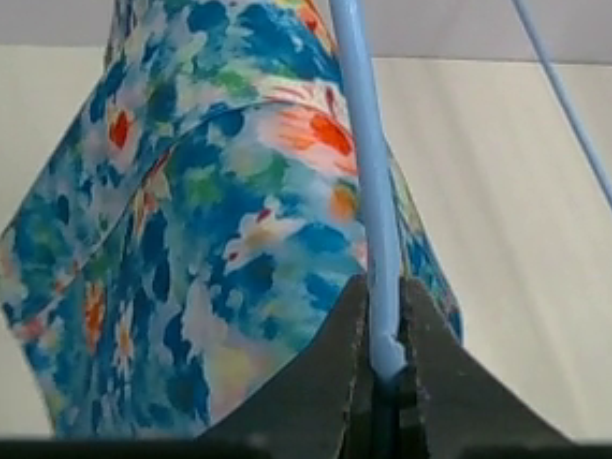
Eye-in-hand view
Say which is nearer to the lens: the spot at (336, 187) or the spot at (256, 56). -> spot at (336, 187)
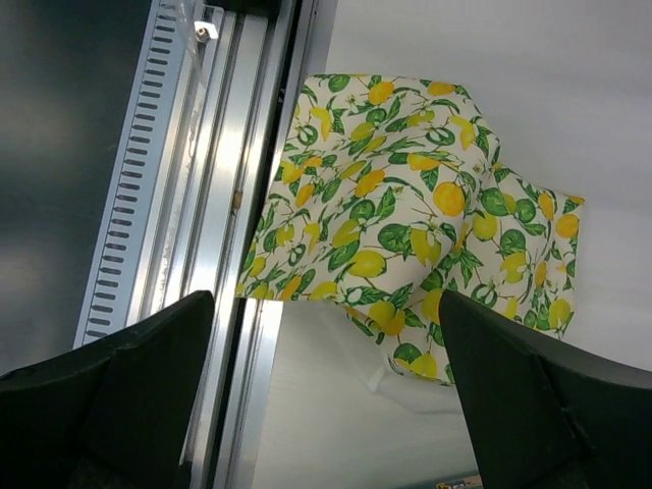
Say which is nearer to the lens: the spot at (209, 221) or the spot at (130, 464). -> spot at (130, 464)
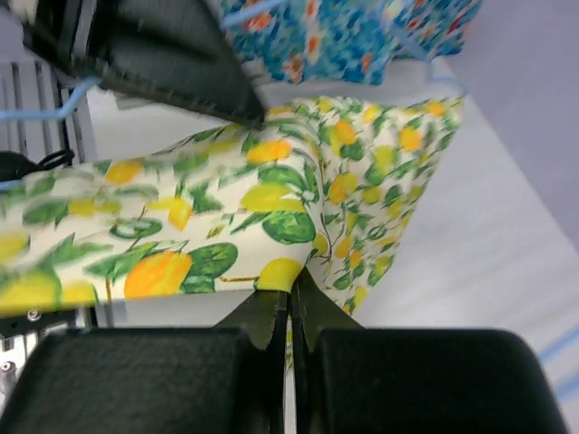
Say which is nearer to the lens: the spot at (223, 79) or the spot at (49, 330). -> spot at (223, 79)
